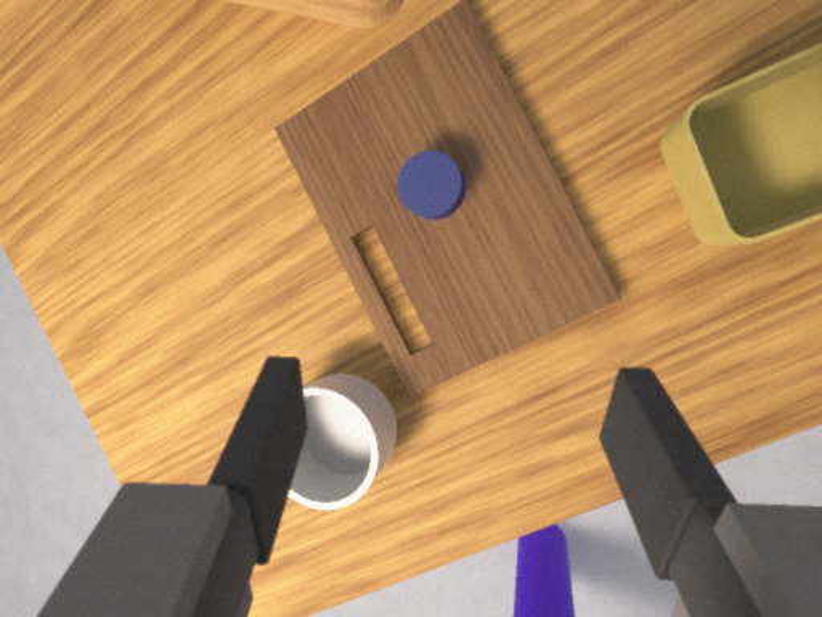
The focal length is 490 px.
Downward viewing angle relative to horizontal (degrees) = 75
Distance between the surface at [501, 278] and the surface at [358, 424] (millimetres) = 137
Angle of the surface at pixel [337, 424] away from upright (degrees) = 90
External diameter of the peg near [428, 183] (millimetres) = 37
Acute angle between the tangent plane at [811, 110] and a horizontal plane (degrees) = 0
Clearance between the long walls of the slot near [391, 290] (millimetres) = 17
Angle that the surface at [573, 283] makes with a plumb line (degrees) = 90
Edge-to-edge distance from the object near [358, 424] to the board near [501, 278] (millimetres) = 17
